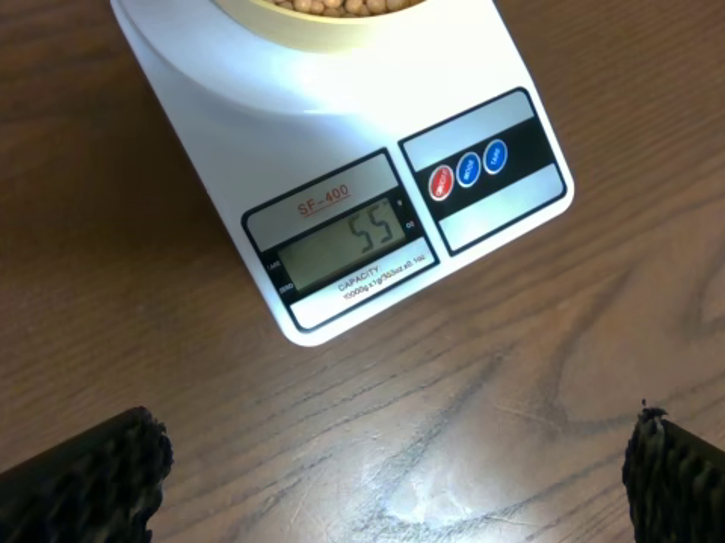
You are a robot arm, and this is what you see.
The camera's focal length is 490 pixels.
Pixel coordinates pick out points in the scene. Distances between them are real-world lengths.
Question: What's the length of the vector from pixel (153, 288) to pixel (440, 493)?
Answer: 15.7 centimetres

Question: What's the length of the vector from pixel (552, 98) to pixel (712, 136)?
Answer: 10.0 centimetres

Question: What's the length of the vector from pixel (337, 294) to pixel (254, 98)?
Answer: 8.3 centimetres

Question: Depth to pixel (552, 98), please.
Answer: 24.5 centimetres

